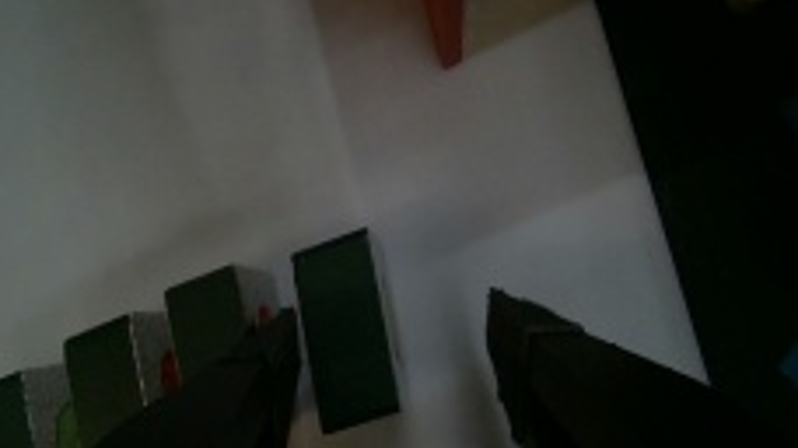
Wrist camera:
**Estimate the true distance between the sushi roll located at (127, 376) and the white cutting board located at (127, 131). (Unit: centimetres) Roughly is fine. Answer in a sentence.**
The real-world distance between the sushi roll and the white cutting board is approximately 8cm.

**In the real world, how wide is the end block? (Unit: centimetres) Roughly is fine. Tell me briefly.**
Width-wise, the end block comes in at 2cm.

**Which is farther out, the white cutting board or the sushi roll? Answer in a sentence.**
Looking at the white cutting board and the sushi roll, the one further back is the white cutting board.

